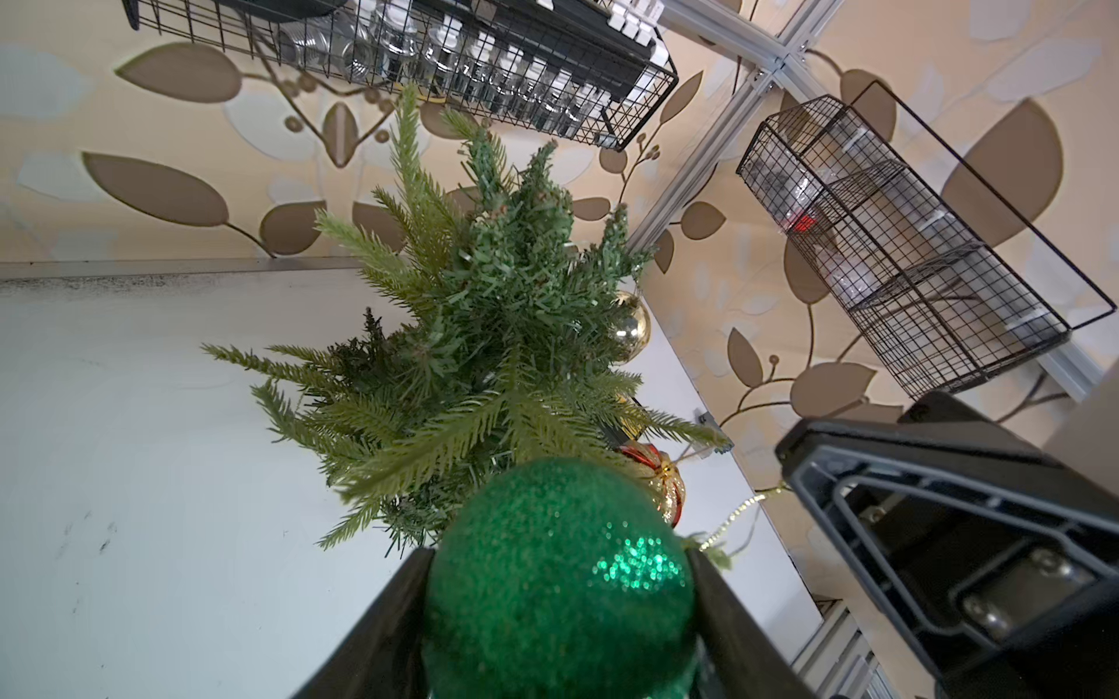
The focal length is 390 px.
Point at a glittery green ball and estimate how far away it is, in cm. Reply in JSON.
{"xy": [561, 595], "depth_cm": 6.6}
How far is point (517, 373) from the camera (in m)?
0.198
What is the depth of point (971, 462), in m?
0.115
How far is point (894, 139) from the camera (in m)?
0.505
